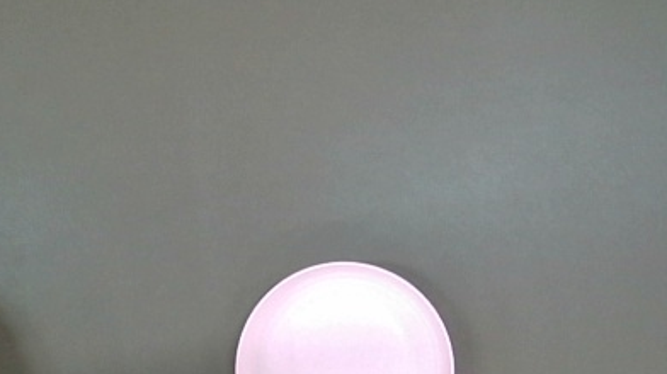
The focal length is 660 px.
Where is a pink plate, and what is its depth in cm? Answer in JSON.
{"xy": [344, 351], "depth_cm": 60.9}
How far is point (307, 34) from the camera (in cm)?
61.7
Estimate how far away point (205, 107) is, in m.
0.620
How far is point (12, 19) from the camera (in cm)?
62.4
